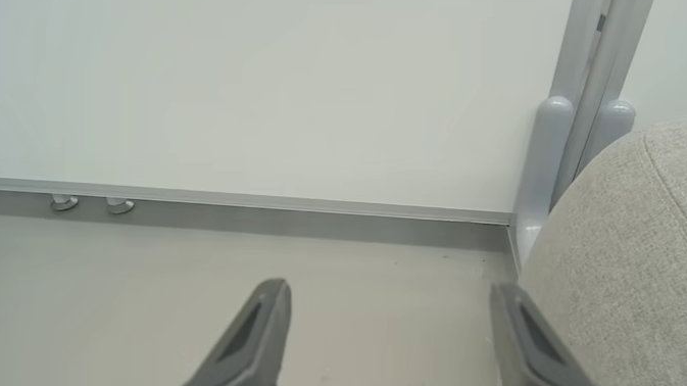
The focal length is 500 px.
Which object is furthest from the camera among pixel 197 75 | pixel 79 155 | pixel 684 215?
pixel 79 155

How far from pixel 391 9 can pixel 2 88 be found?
461 mm

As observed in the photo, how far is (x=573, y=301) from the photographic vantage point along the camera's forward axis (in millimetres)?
243

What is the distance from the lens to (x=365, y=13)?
51.8 cm

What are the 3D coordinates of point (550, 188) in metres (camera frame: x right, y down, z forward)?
(0.242, -0.005, 0.572)

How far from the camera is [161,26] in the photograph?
1.811 ft

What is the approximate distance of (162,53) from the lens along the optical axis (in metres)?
0.57

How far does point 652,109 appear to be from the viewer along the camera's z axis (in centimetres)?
52.4

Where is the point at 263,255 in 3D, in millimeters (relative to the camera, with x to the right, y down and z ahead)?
(-103, 84, 664)

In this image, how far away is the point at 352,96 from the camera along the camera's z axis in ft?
1.85

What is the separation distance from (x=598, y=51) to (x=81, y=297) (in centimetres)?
63.9

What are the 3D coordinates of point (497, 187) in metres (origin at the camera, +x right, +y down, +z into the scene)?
(0.188, -0.006, 0.601)

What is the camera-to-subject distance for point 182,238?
697mm

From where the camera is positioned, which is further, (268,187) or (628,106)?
(268,187)

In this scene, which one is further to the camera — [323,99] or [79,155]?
[79,155]

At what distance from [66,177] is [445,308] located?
0.52 metres

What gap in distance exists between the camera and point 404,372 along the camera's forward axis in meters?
0.50

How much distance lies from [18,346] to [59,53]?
324 mm

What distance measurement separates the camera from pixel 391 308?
22.83 inches

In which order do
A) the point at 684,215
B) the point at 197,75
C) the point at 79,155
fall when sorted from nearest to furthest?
the point at 684,215 → the point at 197,75 → the point at 79,155

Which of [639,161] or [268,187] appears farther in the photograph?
[268,187]

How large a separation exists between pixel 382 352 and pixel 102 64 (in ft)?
1.45

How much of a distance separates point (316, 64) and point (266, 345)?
19.29 inches
